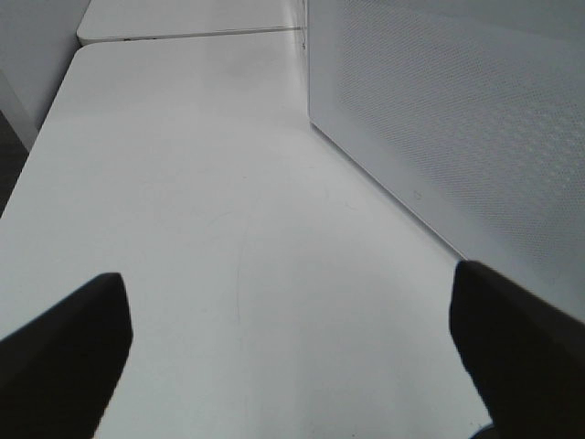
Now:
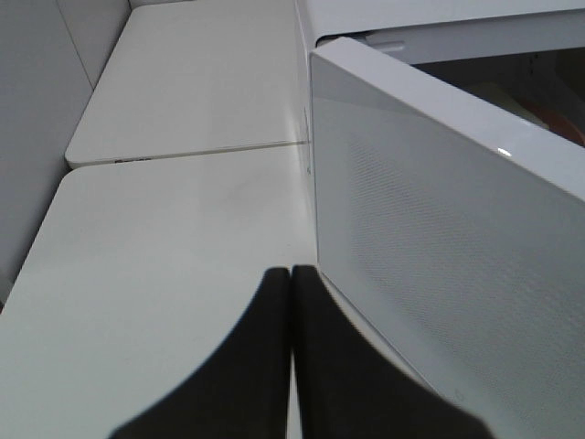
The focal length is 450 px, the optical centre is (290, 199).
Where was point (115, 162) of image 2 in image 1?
[124, 40]
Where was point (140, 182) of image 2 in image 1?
[148, 56]
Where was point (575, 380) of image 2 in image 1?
[500, 136]
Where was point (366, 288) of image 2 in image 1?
[348, 125]
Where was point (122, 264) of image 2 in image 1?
[135, 118]
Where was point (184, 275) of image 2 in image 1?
[190, 127]
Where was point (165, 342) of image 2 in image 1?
[175, 172]
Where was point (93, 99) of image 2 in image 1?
out of view
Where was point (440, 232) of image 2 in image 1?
[408, 39]
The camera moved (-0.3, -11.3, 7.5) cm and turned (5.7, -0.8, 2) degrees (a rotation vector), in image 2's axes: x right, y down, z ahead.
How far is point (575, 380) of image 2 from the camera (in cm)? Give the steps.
In image 1: (500, 136)
Lens distortion: small
Without the rotation = (500, 136) rotated by (-5.7, 0.8, -2) degrees = (504, 174)
Disparity in y = 174 - 380 = -206 px
Pixels from centre = 174 - 199 = -25 px
Depth = (focal length * move down - pixels from centre * move ahead) / disparity = (450 * (-11.3) - (-25) * 7.5) / (-206) = (-5085 - (-187.5)) / (-206) = -4897.5 / (-206) = 23.8 cm
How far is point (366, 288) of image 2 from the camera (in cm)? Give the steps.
In image 1: (348, 125)
Lens distortion: small
Without the rotation = (348, 125) rotated by (-5.7, 0.8, -2) degrees = (352, 168)
Disparity in y = 168 - 288 = -120 px
Pixels from centre = 168 - 199 = -31 px
Depth = (focal length * move down - pixels from centre * move ahead) / disparity = (450 * (-11.3) - (-31) * 7.5) / (-120) = (-5085 - (-232.5)) / (-120) = -4852.5 / (-120) = 40.4 cm
